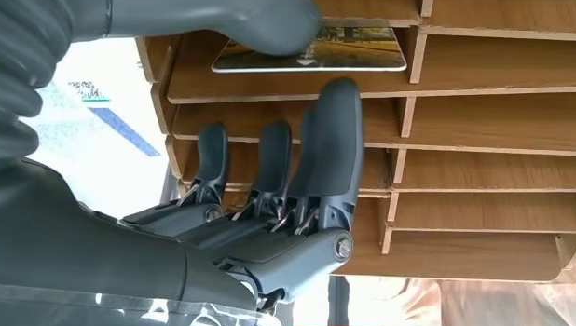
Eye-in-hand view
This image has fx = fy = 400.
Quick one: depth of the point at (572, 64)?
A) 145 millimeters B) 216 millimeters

A

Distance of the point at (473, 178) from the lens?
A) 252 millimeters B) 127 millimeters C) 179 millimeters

C

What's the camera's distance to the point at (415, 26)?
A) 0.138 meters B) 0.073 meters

A

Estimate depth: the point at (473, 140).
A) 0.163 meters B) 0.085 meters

A

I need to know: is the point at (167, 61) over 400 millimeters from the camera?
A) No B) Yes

A

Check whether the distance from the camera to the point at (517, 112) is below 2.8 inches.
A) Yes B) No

B

